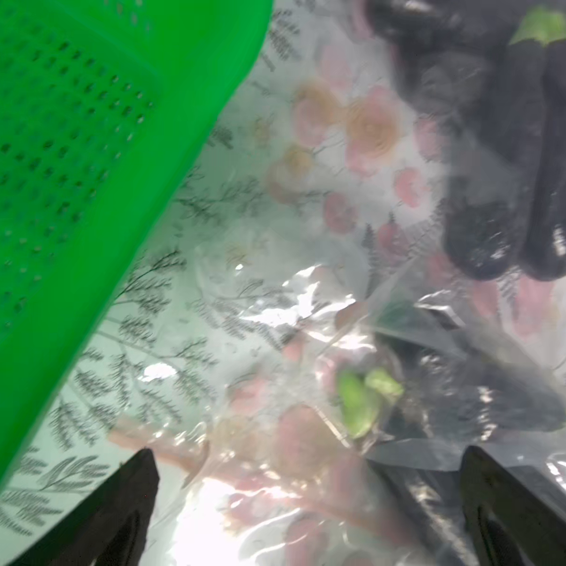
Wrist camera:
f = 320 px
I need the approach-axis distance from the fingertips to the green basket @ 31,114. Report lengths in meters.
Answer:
The gripper's remaining advance to be level with the green basket @ 31,114 is 0.113 meters.
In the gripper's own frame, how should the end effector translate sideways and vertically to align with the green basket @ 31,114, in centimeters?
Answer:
The sideways and vertical offset from the gripper's axis to the green basket @ 31,114 is 13.6 centimeters left and 8.6 centimeters up.
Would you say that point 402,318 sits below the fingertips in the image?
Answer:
No.
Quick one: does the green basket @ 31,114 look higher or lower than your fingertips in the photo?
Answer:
In the photo, the green basket @ 31,114 appears higher than the fingertips.
